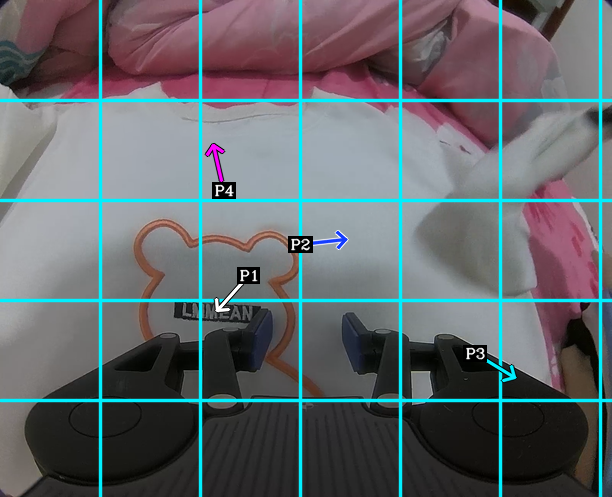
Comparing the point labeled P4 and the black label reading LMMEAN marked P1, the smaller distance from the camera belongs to the black label reading LMMEAN marked P1.
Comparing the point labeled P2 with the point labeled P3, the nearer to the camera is the point labeled P3.
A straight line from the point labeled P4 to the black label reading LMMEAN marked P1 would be 0.137 m long.
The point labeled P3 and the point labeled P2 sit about 0.142 m from each other.
